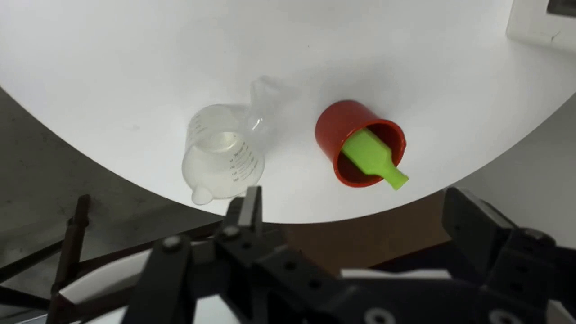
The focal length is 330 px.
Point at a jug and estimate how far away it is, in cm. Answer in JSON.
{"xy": [222, 162], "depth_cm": 39.5}
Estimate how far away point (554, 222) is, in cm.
71.9
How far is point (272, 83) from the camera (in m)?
0.39
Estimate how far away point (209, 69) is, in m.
0.36
